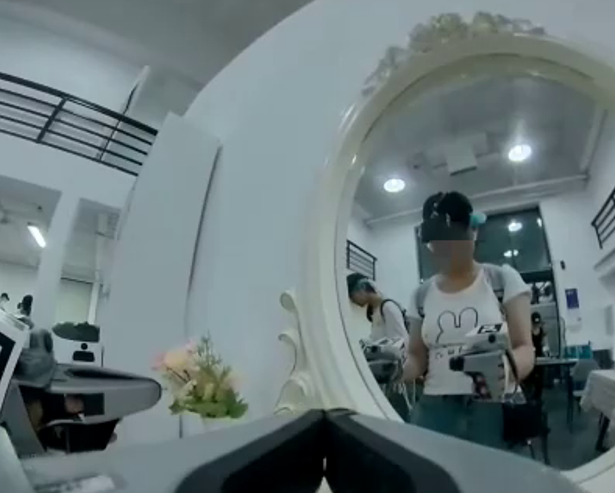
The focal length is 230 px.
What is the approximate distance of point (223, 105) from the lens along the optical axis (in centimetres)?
128.6

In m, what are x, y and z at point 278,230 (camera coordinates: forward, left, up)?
(0.480, 0.058, 0.034)

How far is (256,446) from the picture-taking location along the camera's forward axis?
0.192 feet

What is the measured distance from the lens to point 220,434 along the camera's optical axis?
0.214 feet

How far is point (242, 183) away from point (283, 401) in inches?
23.01

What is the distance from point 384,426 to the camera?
0.074m

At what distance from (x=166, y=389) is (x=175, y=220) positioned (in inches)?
24.25

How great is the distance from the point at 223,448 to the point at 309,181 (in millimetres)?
437

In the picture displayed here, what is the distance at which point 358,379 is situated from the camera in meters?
0.246

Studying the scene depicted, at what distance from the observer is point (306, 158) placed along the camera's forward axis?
1.593 ft

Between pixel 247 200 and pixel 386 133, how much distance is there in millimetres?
388

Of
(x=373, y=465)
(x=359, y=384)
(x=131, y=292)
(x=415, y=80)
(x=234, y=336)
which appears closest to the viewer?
(x=373, y=465)

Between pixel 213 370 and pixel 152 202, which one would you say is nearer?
pixel 213 370

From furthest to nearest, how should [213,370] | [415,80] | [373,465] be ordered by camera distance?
1. [415,80]
2. [213,370]
3. [373,465]

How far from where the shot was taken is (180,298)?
734 mm

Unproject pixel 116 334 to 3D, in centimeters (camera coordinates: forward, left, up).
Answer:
(55.5, 56.3, -23.1)

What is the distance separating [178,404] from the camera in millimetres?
301

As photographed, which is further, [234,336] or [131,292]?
[131,292]

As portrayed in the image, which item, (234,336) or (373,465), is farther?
(234,336)

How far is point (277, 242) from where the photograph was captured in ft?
1.543

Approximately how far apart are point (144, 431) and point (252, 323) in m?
0.564

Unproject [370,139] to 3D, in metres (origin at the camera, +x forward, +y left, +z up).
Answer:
(0.382, -0.103, 0.183)

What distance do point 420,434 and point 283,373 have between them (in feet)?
1.064
